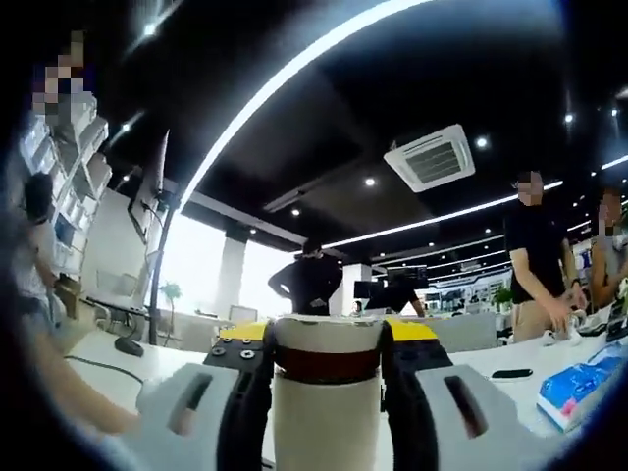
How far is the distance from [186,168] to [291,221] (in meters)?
2.44

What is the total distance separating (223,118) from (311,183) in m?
1.71

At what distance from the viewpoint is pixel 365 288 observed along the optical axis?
12.560ft

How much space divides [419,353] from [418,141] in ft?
7.65

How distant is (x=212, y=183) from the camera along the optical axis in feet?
10.75

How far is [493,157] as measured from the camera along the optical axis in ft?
7.17

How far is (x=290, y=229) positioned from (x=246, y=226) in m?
1.07

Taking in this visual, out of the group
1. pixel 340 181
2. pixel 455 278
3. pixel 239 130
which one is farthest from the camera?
pixel 455 278

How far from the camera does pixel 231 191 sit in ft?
11.47

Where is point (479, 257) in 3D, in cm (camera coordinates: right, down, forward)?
(482.8, 89.2, 512.8)

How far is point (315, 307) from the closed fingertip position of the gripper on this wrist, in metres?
1.75

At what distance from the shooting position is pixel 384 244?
5269 mm

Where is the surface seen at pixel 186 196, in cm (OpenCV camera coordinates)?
(-235.0, -55.1, 293.2)

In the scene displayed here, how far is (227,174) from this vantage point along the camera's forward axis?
306.0 cm

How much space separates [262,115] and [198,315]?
2.36 m

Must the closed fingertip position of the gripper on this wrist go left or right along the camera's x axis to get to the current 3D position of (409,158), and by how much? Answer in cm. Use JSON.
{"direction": "right", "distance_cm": 97.6}

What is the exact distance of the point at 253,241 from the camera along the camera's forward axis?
16.443ft

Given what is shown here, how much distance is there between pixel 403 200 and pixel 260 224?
3002 millimetres

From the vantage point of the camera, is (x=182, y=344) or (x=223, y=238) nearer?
(x=182, y=344)

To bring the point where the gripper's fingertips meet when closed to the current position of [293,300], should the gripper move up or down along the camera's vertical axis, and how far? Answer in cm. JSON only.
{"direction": "down", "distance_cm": 61.0}

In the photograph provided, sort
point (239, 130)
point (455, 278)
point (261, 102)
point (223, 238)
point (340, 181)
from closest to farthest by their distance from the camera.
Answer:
1. point (261, 102)
2. point (239, 130)
3. point (340, 181)
4. point (223, 238)
5. point (455, 278)

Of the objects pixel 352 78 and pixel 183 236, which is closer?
pixel 352 78

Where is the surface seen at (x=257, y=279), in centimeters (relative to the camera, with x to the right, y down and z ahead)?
(-163.8, 121.9, 475.6)

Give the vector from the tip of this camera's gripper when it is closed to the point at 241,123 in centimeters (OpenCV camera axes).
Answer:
(-82.1, -109.0, 158.8)

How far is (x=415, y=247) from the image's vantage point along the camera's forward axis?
530.9 cm

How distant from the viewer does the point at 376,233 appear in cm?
457.3

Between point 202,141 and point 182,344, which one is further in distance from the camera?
point 202,141
